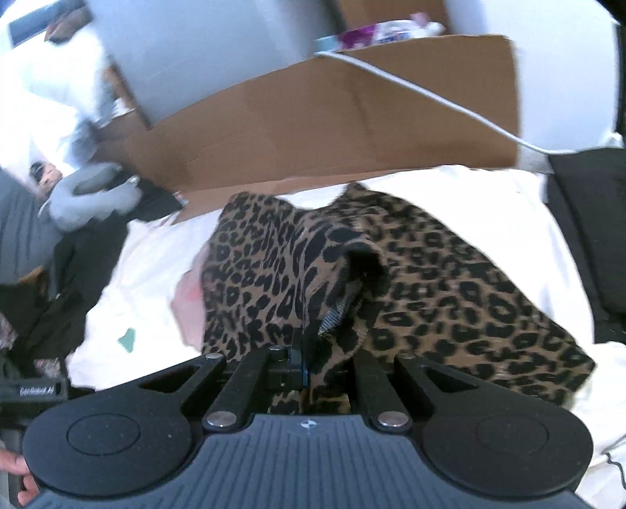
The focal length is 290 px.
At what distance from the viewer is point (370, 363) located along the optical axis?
0.089 metres

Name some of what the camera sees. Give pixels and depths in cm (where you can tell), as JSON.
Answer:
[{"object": "white cable", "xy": [430, 94]}, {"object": "grey plush toy", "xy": [86, 196], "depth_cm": 52.5}]

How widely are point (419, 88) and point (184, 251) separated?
0.457 metres

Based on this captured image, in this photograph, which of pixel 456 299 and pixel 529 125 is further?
pixel 529 125

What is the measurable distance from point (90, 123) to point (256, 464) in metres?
0.863

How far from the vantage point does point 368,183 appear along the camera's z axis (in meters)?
0.420

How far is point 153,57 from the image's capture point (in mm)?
455

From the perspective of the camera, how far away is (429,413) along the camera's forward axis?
60 millimetres

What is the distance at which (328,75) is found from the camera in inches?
14.44

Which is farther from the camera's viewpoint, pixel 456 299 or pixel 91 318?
pixel 91 318

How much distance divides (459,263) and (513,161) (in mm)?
238

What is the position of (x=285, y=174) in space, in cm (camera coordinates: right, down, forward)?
(-5.0, -18.6, 56.0)

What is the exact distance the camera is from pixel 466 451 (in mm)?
43

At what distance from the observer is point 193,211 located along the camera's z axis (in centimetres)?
62.7

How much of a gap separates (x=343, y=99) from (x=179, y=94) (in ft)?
1.288

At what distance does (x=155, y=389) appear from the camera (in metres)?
0.067

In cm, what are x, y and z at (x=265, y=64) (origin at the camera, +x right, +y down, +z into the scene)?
(-8.3, -37.7, 43.8)

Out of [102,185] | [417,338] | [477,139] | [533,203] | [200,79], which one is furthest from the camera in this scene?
[102,185]
